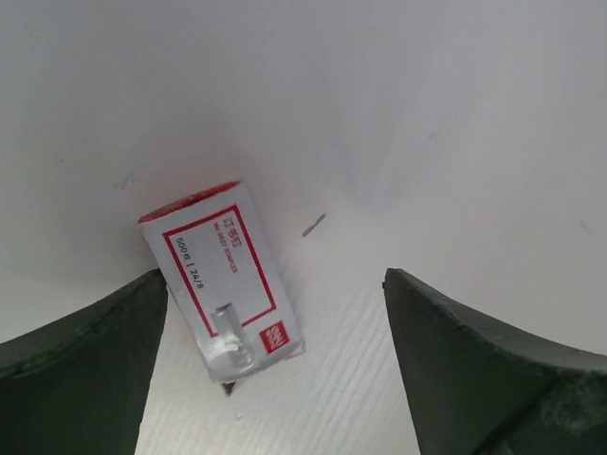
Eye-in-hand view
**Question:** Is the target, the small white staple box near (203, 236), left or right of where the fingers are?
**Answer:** left

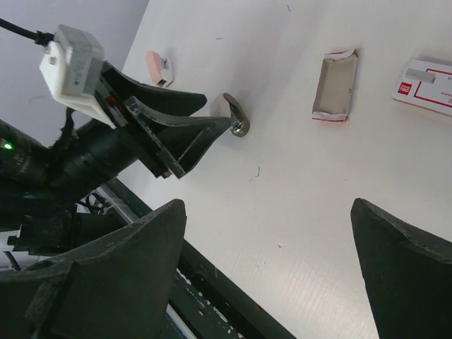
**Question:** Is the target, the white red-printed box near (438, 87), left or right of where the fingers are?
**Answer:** right

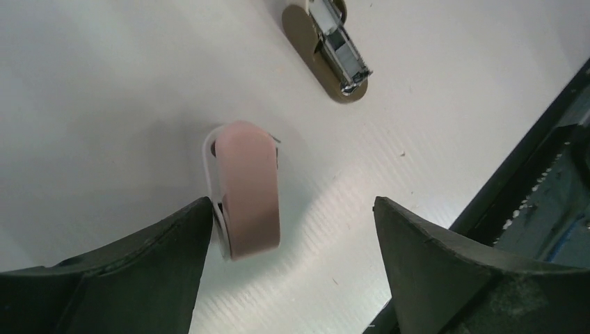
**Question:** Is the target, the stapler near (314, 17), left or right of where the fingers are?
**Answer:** right

